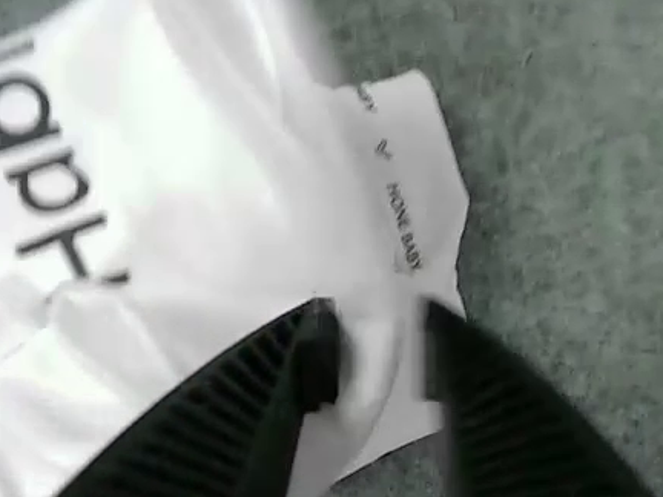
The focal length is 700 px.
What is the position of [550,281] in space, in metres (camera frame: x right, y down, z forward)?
(0.071, 0.011, 0.224)

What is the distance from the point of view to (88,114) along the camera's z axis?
171mm

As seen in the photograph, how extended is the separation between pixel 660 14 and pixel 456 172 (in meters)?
0.110

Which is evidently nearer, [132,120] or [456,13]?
[132,120]

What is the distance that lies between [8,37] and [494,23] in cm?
14.9

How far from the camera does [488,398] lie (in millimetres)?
101

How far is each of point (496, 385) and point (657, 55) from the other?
18.6 centimetres

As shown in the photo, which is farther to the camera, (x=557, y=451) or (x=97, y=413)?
(x=97, y=413)

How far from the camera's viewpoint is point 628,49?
23.7cm

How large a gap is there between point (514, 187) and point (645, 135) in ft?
0.177

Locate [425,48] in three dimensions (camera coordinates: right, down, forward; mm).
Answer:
(31, -65, 221)

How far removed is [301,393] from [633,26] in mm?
194

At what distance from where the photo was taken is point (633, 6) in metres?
0.239

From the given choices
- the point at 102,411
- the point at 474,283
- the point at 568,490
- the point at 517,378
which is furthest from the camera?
the point at 474,283

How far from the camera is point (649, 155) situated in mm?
236

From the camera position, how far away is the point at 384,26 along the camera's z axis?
0.219 m

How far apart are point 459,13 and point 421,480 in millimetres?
147

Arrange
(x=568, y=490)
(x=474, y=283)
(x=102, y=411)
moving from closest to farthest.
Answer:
(x=568, y=490) → (x=102, y=411) → (x=474, y=283)

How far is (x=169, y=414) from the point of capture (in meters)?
0.099

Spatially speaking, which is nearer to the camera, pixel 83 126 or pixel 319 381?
pixel 319 381

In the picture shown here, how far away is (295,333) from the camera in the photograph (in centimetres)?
12.0

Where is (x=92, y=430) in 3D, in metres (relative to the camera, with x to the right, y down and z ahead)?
(-0.052, 0.039, 0.158)

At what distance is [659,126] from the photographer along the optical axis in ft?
0.780
